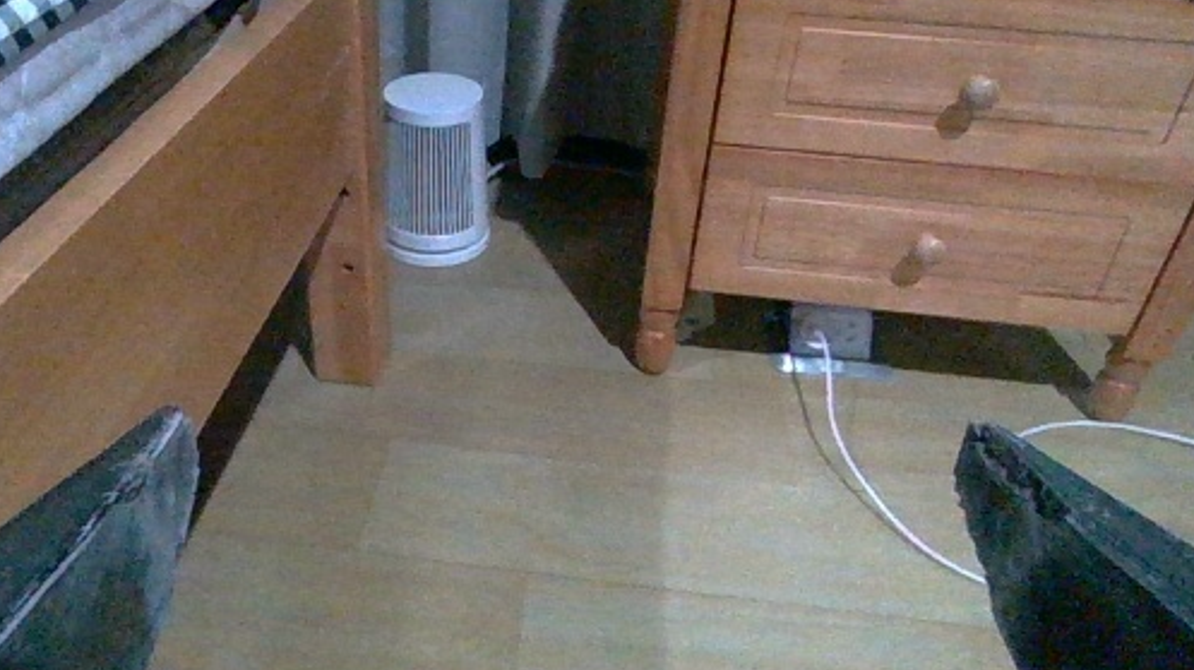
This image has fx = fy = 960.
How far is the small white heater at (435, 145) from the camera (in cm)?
104.0
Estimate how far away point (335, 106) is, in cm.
67.0
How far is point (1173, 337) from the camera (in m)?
0.811
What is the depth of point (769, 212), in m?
0.813
